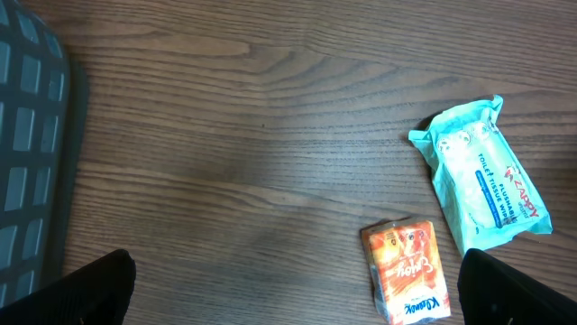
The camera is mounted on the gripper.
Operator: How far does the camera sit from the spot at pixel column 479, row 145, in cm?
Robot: ~22.8 centimetres
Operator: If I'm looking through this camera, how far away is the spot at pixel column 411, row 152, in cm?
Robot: ~25.4 centimetres
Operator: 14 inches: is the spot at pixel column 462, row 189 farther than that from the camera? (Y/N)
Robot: N
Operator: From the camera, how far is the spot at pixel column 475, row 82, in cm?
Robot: ~25.6 centimetres
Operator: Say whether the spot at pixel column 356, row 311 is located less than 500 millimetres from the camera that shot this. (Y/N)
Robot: Y
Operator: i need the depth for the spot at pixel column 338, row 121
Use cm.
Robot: ~25.4 centimetres
